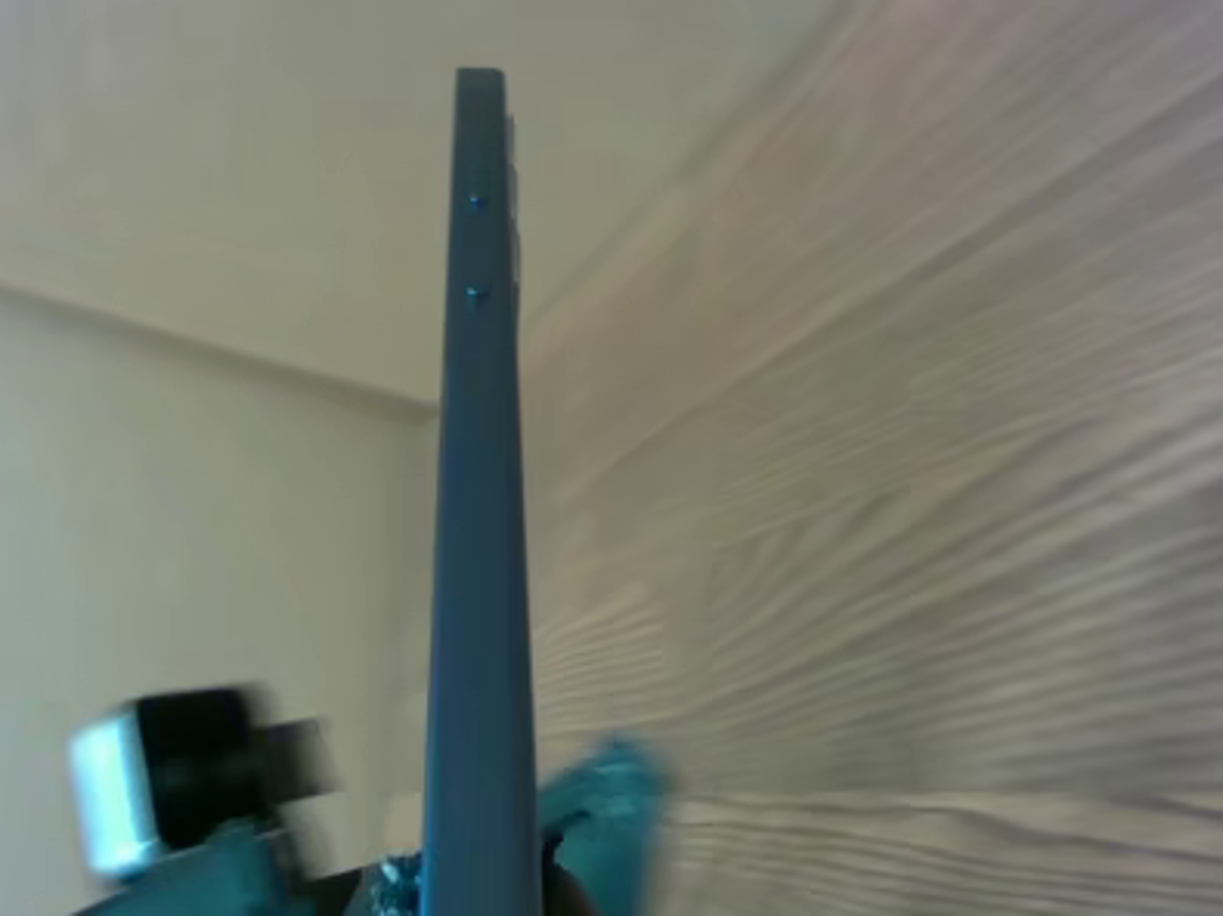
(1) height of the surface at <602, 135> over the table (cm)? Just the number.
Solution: 5.2
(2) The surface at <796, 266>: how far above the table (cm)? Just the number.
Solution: 0.0
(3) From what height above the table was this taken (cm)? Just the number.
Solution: 28.7
